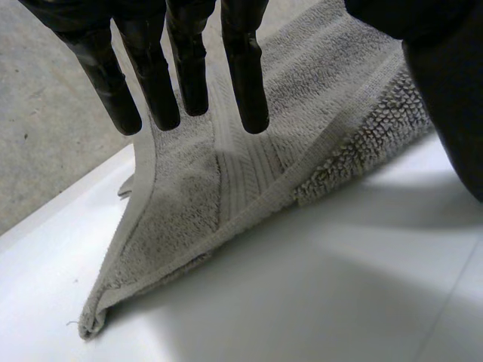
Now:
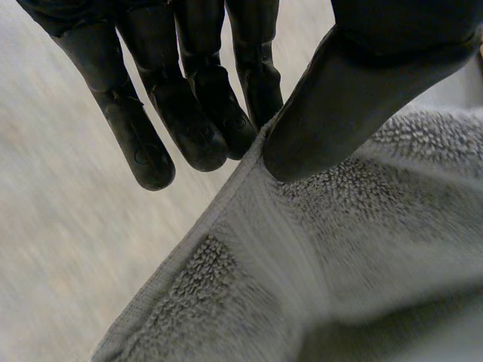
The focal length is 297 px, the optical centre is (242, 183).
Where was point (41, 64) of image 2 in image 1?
out of view
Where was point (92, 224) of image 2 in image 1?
out of view
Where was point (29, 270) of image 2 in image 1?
out of view
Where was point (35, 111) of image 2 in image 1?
out of view
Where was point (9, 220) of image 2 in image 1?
out of view
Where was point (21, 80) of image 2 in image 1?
out of view
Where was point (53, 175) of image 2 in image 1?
out of view
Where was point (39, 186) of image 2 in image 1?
out of view
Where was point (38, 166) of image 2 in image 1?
out of view
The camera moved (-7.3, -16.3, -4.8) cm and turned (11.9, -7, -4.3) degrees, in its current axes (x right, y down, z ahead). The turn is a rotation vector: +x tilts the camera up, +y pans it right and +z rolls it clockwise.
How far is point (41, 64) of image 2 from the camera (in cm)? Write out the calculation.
Match in image 1: out of view, so can't triangulate
Estimated depth ~ 49.5 cm
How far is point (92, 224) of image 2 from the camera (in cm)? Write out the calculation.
Match in image 1: out of view, so can't triangulate
Estimated depth ~ 52.3 cm
